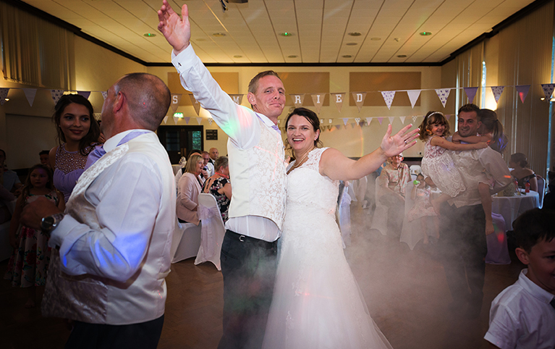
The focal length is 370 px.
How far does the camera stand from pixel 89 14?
680 cm

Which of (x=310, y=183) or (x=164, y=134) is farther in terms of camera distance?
(x=164, y=134)

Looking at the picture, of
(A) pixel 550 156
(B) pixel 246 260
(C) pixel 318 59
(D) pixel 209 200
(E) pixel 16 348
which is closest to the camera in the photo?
(B) pixel 246 260

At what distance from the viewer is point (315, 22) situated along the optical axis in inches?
280

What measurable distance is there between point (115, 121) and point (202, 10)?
19.5 feet

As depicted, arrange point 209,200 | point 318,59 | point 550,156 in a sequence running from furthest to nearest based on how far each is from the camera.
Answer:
point 318,59
point 550,156
point 209,200

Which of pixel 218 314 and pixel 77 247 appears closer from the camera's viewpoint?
pixel 77 247

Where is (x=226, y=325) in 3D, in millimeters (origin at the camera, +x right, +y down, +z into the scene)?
(-222, 656, 1592)

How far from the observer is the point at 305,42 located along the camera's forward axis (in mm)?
8540

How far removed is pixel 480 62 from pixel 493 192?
6983 mm

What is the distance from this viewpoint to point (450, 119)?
1026 centimetres

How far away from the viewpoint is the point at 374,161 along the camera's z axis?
1469 mm

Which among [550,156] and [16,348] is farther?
[550,156]

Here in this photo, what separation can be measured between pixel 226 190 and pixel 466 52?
7885mm

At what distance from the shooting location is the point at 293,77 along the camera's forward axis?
423 inches

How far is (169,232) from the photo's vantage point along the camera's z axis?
3.74ft

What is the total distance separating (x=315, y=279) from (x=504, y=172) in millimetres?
1564

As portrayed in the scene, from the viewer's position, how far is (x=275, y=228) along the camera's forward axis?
1.60 meters

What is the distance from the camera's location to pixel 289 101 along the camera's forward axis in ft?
35.1

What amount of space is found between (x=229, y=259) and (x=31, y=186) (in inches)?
84.2

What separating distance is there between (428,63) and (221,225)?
30.0 ft

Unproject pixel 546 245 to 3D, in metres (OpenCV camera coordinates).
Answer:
(0.92, 0.24, 1.22)

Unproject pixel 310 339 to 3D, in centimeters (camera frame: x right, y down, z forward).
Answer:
(15, 76, 166)
